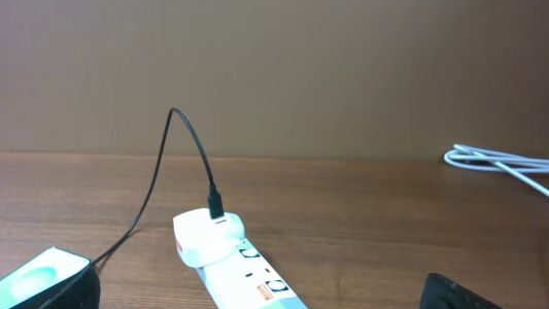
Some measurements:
<question>Is the surface at <146, 262> further away from the camera than the surface at <46, 97>?</question>
<answer>No</answer>
<question>The surface at <518, 302> and the surface at <219, 46>: distance? Report lengths in cm.</question>
<answer>Around 52.5cm</answer>
<question>Ranking the surface at <518, 302> and the surface at <219, 46> by distance from the camera, which comes out farther?</question>
<answer>The surface at <219, 46></answer>
<question>How much distance separates the camera from the surface at <130, 295>? Report lengths in cm.</question>
<answer>Around 32.4cm</answer>
<question>What's the distance to the surface at <104, 58> from the camera position? Report lengths in cm.</question>
<answer>Around 57.9cm</answer>
<question>What depth would a depth sensor at the camera report for the surface at <185, 36>? Report lengths in cm.</question>
<answer>Around 56.3cm</answer>
